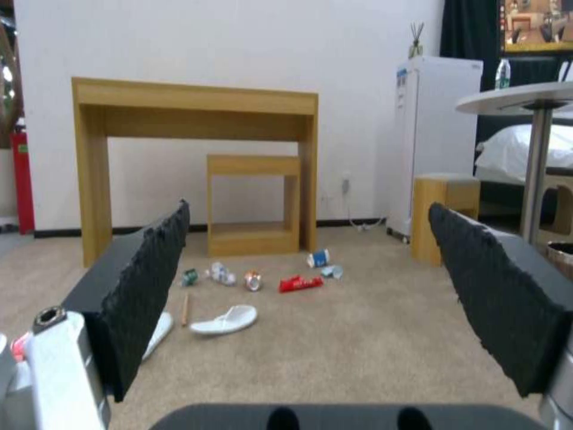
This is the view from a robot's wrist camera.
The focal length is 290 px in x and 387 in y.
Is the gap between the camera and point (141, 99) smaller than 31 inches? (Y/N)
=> N
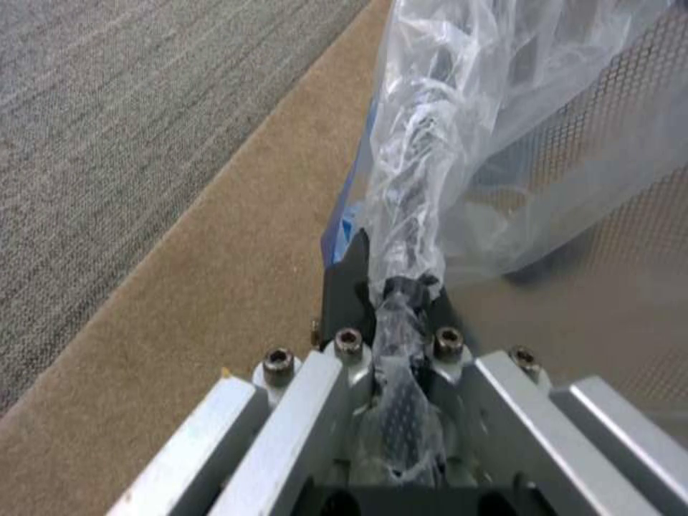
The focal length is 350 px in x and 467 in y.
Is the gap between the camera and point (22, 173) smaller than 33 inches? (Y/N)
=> Y
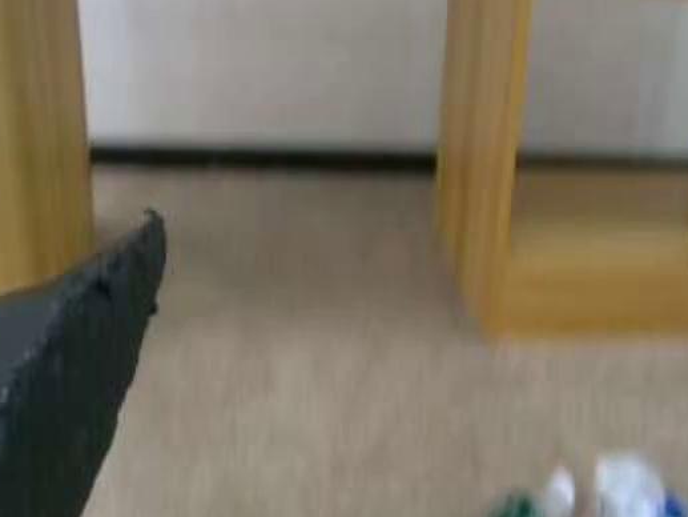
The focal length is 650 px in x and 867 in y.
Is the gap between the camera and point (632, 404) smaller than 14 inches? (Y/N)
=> N
